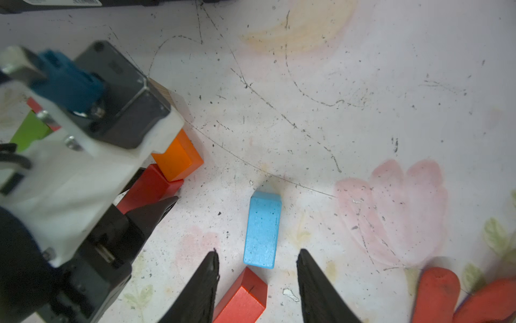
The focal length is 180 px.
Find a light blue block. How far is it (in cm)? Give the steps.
Position in the image: (266, 202)
Endpoints: (247, 227), (278, 231)
Size in the image = √((278 - 247)² + (231 - 227)²) = 31 px
Real size ≈ 2.8 cm
Distance = focal length · real size / size in the image = 180 · 2.8 / 31 = 16.3 cm
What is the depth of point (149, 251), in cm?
20.6
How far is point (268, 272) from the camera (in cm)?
19.1
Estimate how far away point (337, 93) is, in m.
0.184
